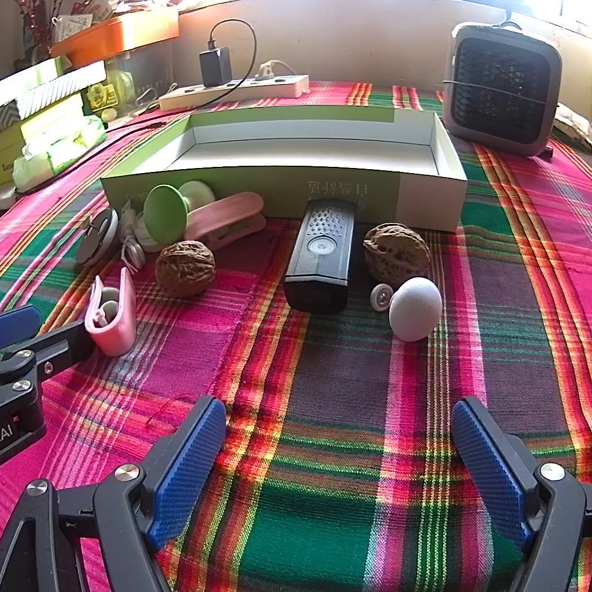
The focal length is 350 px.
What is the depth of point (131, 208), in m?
0.187
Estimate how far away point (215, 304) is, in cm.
15.7
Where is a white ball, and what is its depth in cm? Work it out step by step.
Location: (416, 309)
Opposite edges: (415, 277), (415, 341)
Size in the image = 341 - 277 = 64 px
Physical size ≈ 2.5 cm
Depth = focal length · physical size / size in the image = 350 · 2.5 / 64 = 13.7 cm
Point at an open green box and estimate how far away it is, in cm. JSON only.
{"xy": [282, 195], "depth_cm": 18.9}
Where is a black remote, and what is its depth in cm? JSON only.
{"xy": [322, 254], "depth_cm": 14.7}
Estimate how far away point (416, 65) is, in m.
0.520
